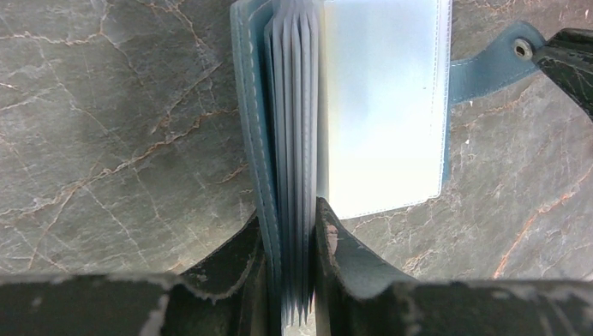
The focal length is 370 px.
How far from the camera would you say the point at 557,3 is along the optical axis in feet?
0.75

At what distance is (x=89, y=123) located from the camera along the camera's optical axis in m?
0.12

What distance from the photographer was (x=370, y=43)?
147mm

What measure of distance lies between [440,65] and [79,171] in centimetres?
14.9

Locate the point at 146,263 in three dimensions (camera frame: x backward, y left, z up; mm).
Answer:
(-146, 59, -38)

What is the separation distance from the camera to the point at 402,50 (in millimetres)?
153

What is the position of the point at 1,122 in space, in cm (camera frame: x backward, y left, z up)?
(-11.0, 8.8, 1.4)

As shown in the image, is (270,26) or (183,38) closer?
(270,26)

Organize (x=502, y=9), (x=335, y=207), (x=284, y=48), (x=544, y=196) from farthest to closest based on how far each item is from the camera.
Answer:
(x=544, y=196) > (x=502, y=9) > (x=335, y=207) > (x=284, y=48)

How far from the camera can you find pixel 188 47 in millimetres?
130

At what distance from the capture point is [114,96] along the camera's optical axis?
0.404 ft

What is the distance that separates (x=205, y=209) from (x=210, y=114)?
0.128 ft

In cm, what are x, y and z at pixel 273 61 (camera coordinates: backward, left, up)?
(-8.8, 0.5, 2.6)

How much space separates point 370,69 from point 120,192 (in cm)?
10.7

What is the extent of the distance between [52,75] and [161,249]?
74mm

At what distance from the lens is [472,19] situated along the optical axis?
19.6cm

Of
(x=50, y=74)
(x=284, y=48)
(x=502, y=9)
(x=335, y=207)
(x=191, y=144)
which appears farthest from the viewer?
(x=502, y=9)

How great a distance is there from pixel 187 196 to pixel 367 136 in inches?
3.14

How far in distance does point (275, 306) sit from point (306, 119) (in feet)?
0.17

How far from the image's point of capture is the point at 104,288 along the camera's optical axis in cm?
3.4

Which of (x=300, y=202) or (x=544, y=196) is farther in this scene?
(x=544, y=196)

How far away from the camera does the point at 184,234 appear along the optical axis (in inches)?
5.93

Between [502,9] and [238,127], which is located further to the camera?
[502,9]
